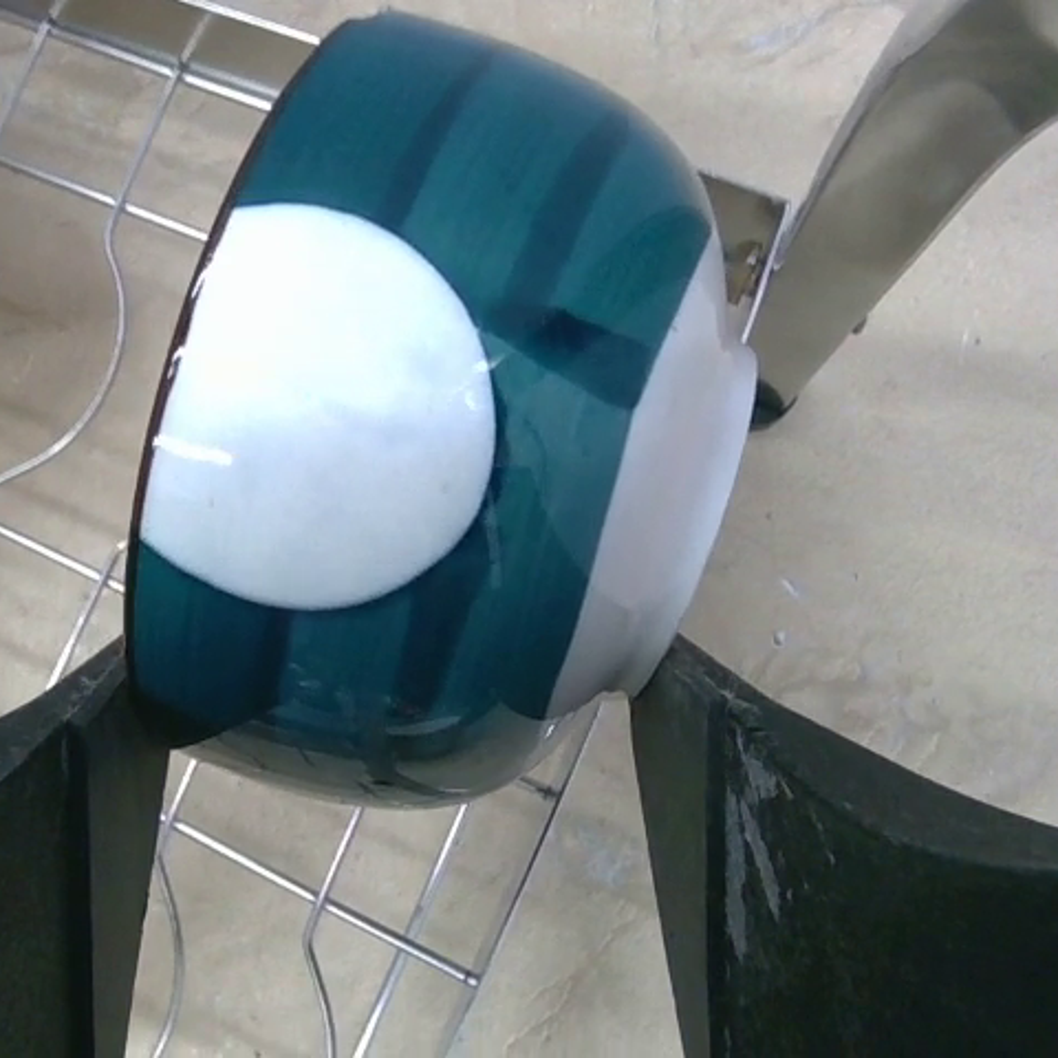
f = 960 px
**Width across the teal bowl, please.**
Roughly 7 cm

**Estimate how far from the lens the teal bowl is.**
Roughly 11 cm

